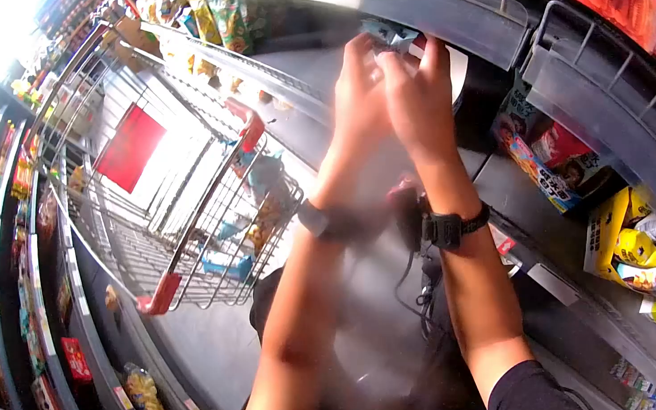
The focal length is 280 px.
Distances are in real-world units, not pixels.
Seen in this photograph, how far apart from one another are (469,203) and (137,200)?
85.2 cm

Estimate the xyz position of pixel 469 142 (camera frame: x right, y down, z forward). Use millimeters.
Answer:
(244, -110, 424)

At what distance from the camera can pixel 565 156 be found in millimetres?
254

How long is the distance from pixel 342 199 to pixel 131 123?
70.8cm

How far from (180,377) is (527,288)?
3.899 ft

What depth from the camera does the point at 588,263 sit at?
0.901ft

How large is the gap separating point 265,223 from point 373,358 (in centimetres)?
65.7

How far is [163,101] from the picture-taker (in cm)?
66.7

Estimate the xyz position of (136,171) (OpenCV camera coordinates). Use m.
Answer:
(-0.571, -0.098, 0.664)

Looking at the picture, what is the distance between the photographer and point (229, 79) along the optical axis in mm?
1116

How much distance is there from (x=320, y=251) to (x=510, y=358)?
0.876 feet

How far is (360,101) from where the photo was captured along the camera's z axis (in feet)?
0.861

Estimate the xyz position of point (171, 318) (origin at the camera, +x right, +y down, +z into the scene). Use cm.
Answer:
(-71.0, 49.2, 100.1)

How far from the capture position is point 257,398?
231 mm

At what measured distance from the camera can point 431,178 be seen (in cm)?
23.7

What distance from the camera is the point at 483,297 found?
255mm

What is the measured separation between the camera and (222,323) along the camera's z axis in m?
1.035
